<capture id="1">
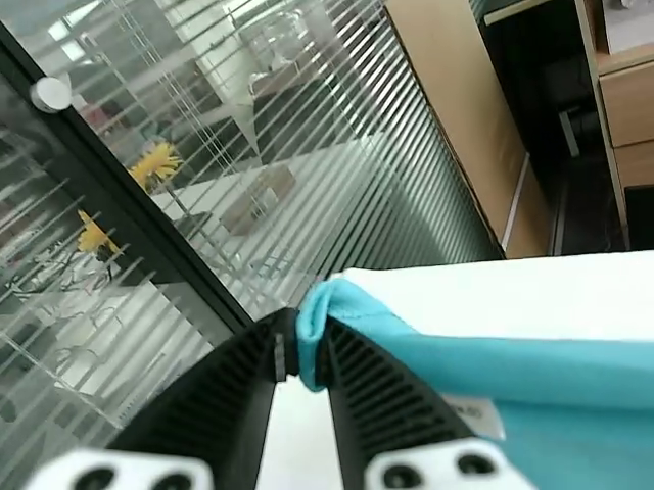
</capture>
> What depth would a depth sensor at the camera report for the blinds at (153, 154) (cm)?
Approximately 71 cm
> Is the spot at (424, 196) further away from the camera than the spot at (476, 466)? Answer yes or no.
Yes
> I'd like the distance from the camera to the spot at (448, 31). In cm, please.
Approximately 139 cm
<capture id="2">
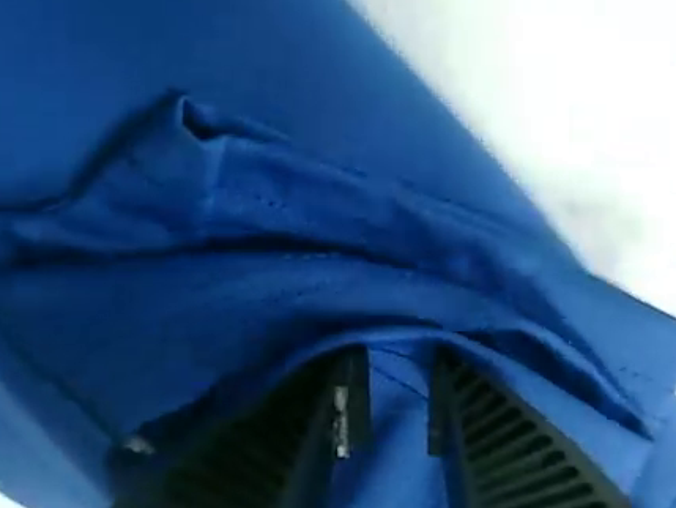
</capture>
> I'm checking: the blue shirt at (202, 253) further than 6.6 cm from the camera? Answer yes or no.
Yes
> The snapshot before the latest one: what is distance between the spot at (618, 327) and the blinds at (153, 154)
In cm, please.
Approximately 64 cm
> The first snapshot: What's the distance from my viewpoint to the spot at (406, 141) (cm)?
Approximately 128 cm
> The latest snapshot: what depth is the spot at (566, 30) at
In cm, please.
Approximately 13 cm
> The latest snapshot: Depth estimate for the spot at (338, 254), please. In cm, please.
Approximately 13 cm
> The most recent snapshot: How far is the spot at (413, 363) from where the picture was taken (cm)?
Approximately 13 cm
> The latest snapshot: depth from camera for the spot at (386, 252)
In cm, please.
Approximately 13 cm
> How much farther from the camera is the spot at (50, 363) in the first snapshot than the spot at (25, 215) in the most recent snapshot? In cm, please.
45 cm
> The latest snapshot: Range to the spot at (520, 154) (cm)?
Approximately 14 cm
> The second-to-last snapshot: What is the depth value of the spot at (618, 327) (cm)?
Approximately 46 cm
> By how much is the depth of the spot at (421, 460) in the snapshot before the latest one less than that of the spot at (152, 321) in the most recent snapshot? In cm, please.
6 cm
